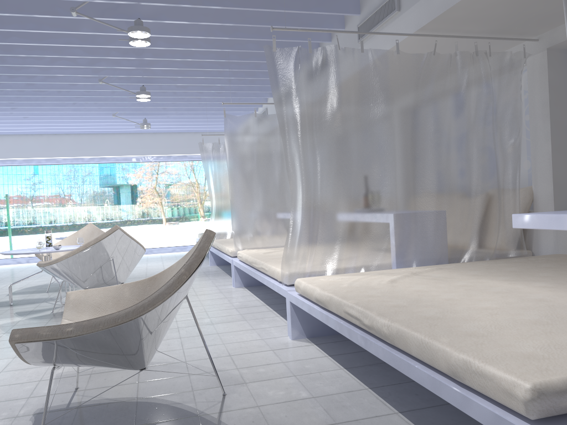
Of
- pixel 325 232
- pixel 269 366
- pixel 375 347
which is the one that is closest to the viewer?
pixel 375 347

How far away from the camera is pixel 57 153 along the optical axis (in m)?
9.43

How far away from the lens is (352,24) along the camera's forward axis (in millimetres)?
4397

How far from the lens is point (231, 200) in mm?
5266

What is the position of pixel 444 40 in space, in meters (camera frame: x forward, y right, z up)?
(3.62, 1.19, 1.27)

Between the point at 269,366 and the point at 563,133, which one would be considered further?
the point at 563,133

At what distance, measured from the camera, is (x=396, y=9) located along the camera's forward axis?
359 centimetres

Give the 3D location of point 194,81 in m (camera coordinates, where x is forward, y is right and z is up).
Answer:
(6.28, -1.14, 1.68)

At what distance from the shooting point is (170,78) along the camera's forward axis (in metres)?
6.20

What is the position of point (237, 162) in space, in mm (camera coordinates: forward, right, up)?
(5259, -495, 537)

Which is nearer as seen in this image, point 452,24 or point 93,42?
point 452,24

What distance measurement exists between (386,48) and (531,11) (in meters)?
1.03

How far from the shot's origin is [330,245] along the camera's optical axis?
3208 millimetres

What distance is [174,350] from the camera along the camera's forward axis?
299cm

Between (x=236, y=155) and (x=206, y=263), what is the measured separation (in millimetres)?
2989

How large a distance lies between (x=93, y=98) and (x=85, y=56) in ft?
6.91

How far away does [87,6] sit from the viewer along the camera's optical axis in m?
3.98

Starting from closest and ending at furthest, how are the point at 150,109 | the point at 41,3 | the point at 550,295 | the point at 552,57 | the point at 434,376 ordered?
the point at 434,376 → the point at 550,295 → the point at 552,57 → the point at 41,3 → the point at 150,109

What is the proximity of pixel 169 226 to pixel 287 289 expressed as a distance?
894 cm

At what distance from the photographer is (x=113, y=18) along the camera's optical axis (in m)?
4.04

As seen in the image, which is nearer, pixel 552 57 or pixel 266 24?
pixel 552 57

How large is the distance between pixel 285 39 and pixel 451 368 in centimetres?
401

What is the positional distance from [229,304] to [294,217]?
1489 mm
